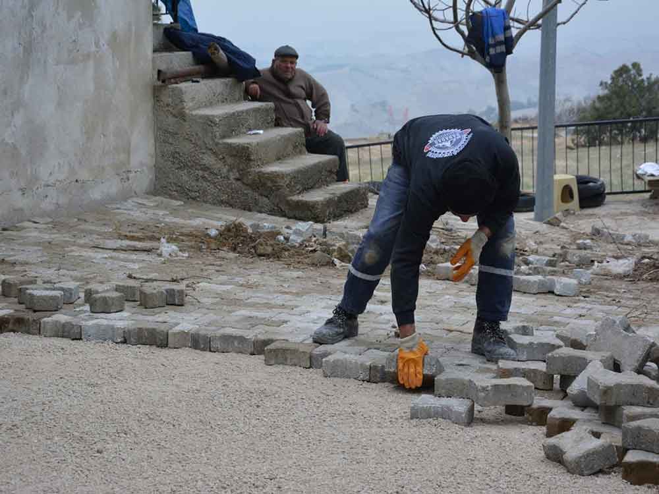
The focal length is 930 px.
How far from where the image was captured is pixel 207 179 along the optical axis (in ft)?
32.2

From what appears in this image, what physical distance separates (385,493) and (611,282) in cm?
461

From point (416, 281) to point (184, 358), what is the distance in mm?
1483

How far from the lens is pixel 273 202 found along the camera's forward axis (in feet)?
31.5

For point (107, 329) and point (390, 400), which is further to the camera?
point (107, 329)

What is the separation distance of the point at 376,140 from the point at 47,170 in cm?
1449

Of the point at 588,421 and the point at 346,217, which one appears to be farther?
the point at 346,217

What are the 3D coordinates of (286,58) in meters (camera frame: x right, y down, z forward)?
(-0.50, -2.20, 10.84)

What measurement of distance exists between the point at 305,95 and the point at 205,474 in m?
8.04

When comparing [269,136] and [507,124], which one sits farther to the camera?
[507,124]

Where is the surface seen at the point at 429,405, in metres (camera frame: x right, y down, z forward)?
(0.46, 0.73, 4.26)

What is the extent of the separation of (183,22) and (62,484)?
26.5ft

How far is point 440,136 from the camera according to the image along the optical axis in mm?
4512

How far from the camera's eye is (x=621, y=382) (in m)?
3.90

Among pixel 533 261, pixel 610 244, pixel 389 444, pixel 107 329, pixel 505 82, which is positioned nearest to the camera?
pixel 389 444

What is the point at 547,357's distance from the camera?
14.6 ft

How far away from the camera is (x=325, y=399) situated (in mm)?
4543

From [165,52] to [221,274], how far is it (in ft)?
12.9

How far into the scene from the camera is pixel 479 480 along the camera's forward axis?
3598 mm

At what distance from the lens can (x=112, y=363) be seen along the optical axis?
16.9 ft

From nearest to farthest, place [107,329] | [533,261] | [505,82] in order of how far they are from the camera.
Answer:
[107,329] → [533,261] → [505,82]

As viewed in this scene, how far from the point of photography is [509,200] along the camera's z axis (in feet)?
15.1

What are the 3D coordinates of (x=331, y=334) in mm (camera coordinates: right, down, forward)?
(9, 497, 5293)
